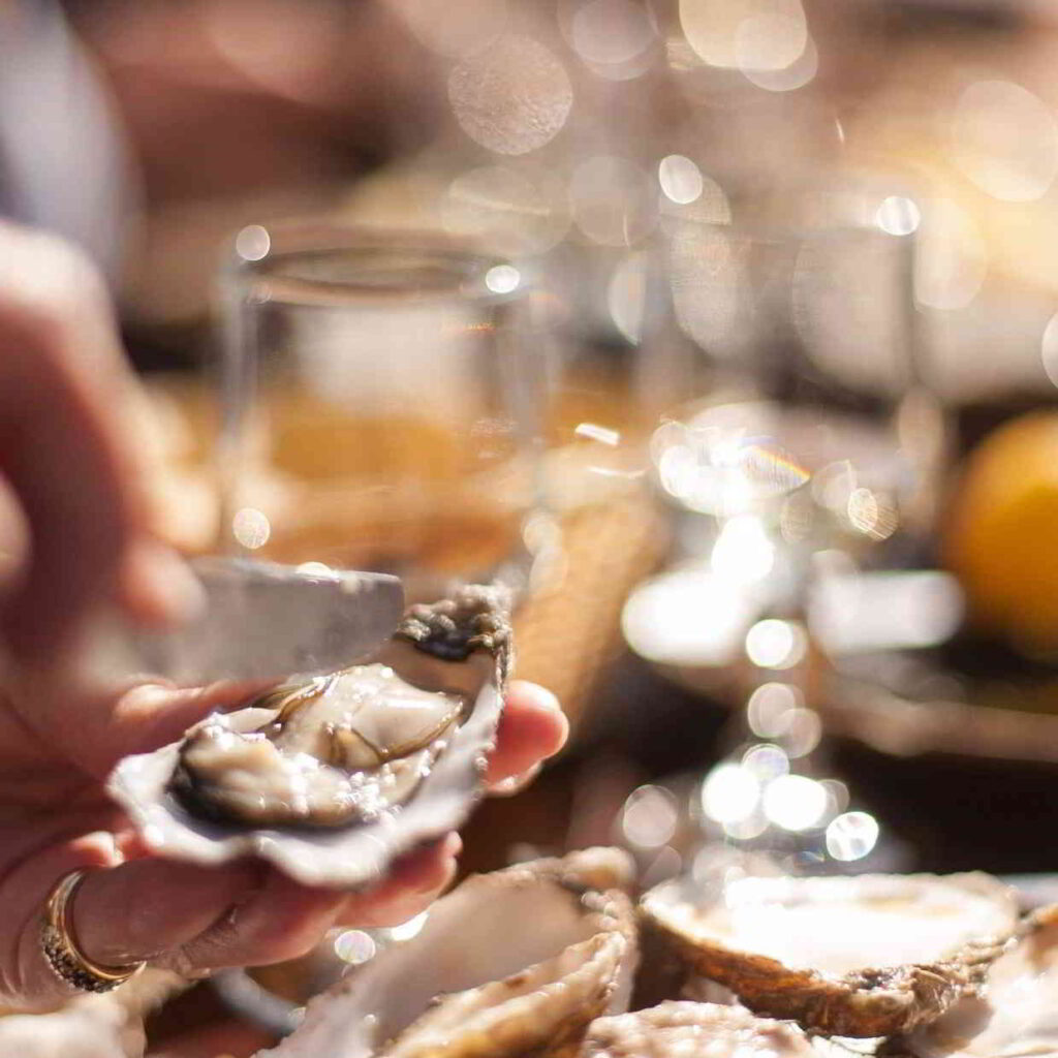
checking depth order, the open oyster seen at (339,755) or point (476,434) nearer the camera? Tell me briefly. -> The open oyster seen at (339,755) is closest.
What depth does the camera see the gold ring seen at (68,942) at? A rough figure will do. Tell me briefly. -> Depth: 36 cm.
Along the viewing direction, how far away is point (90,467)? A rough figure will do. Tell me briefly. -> About 44 cm from the camera.
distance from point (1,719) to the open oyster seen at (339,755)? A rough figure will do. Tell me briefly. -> 9 cm or so.
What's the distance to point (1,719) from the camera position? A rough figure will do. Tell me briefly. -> About 42 cm from the camera.
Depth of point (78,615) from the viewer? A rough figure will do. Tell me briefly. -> 42 cm from the camera.
